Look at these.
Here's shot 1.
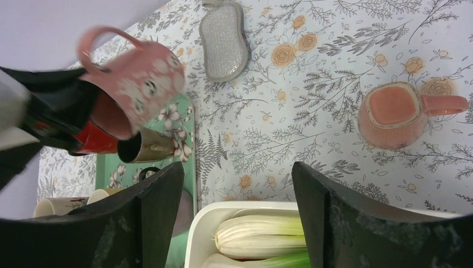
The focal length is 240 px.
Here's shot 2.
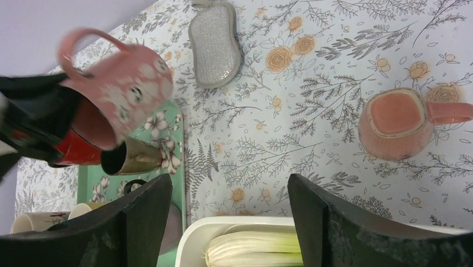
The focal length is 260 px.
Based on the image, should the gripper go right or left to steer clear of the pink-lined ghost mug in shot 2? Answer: Right.
